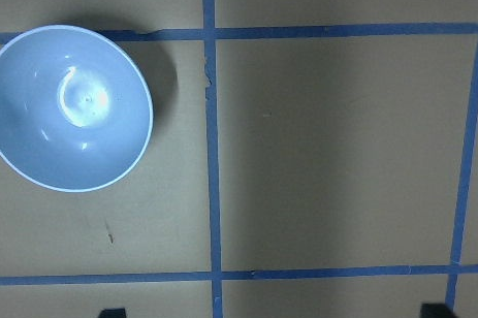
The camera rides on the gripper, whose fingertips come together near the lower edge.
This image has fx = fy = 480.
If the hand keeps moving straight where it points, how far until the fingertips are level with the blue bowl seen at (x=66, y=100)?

27.8 cm along the approach axis.

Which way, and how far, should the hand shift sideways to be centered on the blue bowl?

For the blue bowl: 16.4 cm left.

